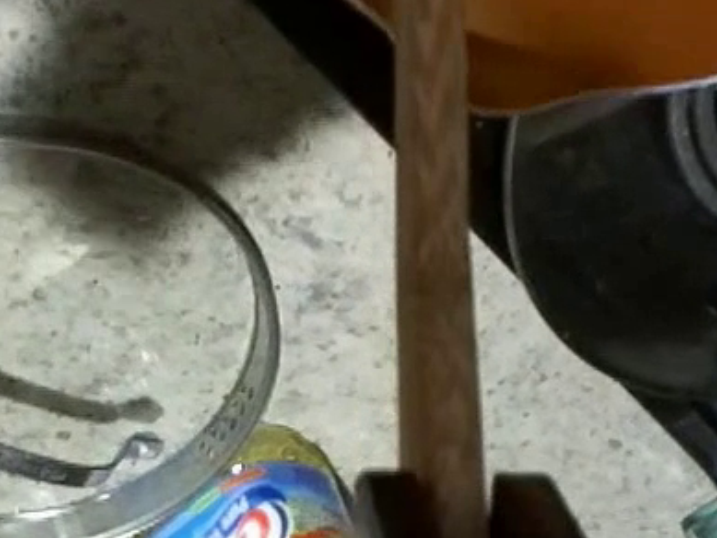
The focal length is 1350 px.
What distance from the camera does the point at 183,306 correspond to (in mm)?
578

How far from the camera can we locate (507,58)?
346 mm

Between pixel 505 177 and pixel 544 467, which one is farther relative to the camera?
pixel 544 467

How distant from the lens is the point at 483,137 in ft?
1.654

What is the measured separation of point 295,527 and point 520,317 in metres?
0.145

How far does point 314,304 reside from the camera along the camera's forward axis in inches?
23.55

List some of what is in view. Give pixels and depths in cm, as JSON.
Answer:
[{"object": "wooden spoon", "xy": [434, 212], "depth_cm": 17.3}]

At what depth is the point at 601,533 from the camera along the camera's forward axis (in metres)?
0.757

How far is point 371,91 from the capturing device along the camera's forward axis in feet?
1.587

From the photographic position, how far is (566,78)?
0.343 metres

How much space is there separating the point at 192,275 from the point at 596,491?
281 millimetres

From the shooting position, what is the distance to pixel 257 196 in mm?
556

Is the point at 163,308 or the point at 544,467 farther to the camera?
the point at 544,467

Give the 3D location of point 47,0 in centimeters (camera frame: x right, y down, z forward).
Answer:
(-11.0, -9.4, 48.1)

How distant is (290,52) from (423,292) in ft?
1.190

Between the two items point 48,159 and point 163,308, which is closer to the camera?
point 48,159

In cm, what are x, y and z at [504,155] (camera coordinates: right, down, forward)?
(5.1, -4.0, 49.9)

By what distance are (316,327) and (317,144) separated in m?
0.096
